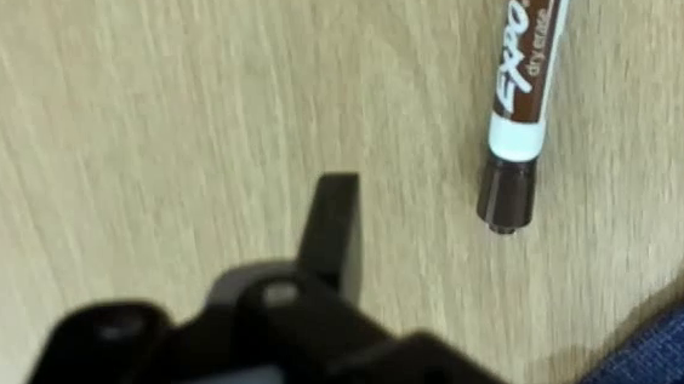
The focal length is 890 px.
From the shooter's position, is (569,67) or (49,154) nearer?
(569,67)

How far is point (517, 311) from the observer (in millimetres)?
308

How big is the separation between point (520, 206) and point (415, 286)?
0.06 meters

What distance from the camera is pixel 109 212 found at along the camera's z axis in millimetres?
306

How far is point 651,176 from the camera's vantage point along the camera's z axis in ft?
0.92

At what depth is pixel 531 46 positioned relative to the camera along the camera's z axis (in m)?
0.24

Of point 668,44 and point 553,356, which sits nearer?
point 668,44

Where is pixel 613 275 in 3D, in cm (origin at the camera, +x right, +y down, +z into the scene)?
(9.2, 2.8, 29.7)

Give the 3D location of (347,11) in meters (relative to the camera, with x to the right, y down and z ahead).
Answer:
(0.002, -0.054, 0.264)

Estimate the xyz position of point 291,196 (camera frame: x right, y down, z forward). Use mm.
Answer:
(-16, 1, 295)

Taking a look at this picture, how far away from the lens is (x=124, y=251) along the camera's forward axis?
312mm

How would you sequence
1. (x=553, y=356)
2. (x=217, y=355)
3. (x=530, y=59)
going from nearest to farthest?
1. (x=217, y=355)
2. (x=530, y=59)
3. (x=553, y=356)

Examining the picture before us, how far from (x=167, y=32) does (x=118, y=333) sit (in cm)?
17.8

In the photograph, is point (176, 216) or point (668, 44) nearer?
point (668, 44)

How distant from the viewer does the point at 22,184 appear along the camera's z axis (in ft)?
1.00

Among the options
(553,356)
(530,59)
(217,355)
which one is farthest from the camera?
(553,356)

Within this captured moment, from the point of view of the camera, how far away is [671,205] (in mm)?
283

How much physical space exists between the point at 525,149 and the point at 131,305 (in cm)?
16.7

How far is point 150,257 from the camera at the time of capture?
1.025 feet

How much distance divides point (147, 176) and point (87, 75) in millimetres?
38

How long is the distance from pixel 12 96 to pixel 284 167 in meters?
0.09

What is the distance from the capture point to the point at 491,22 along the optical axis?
0.854ft
